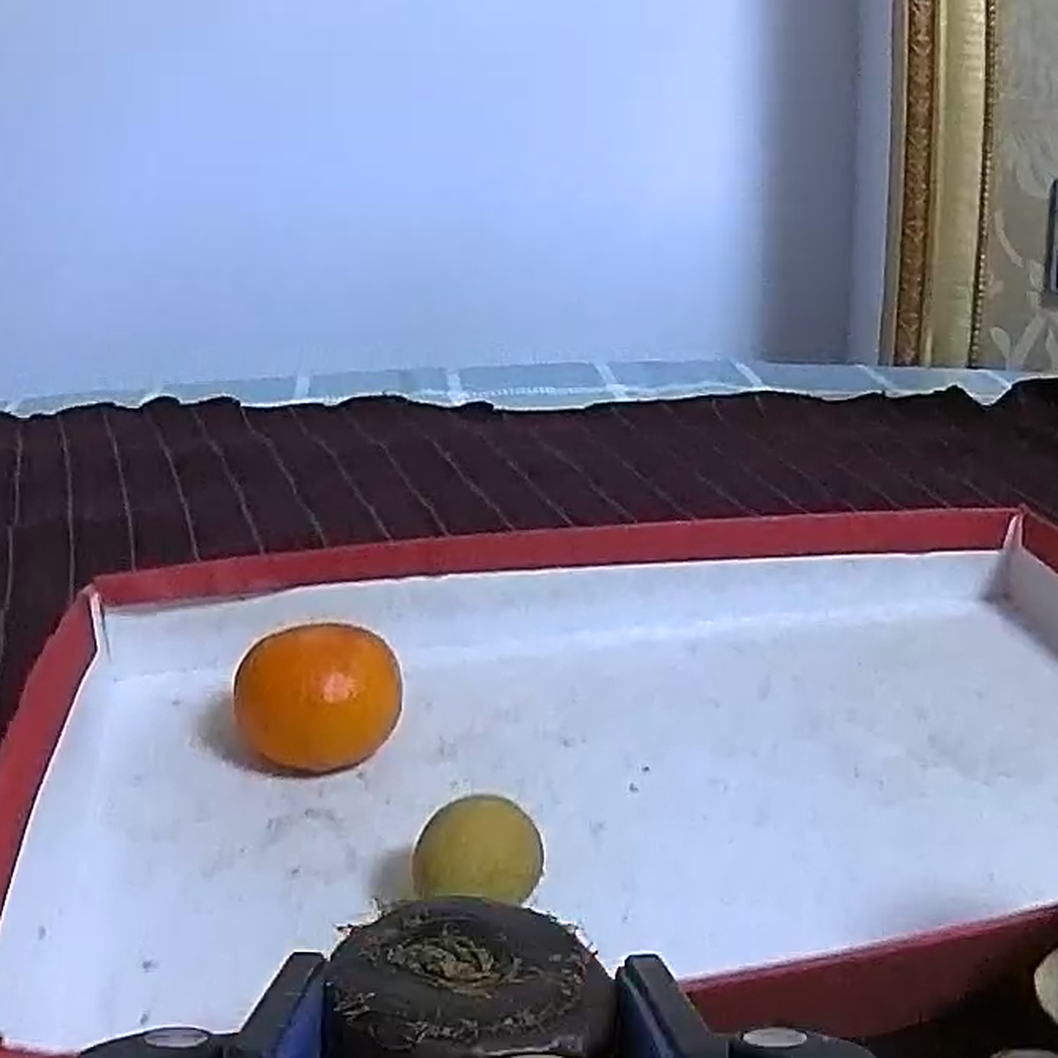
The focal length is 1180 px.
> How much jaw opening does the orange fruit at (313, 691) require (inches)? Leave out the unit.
1.7
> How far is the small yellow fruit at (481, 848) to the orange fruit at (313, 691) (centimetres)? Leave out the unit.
7.5
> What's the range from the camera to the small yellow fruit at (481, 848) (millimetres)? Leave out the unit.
245
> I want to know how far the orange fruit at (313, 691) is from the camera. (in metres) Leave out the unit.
0.297
